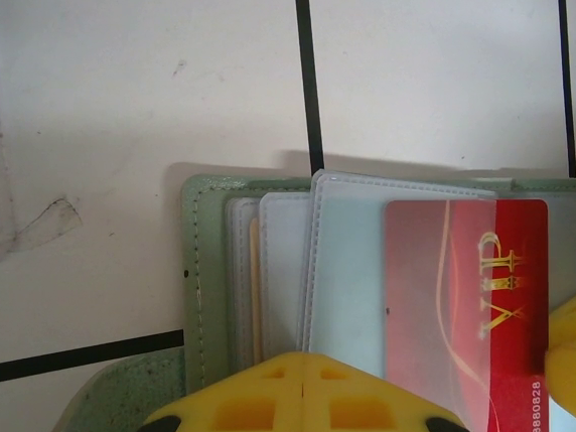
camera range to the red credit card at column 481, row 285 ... 10.4 centimeters
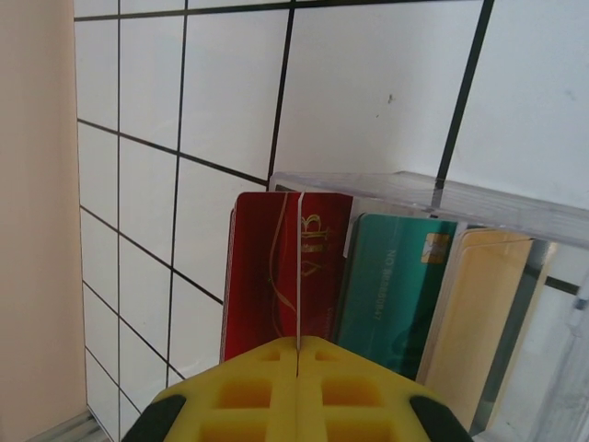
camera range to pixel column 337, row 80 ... 18.3 centimeters
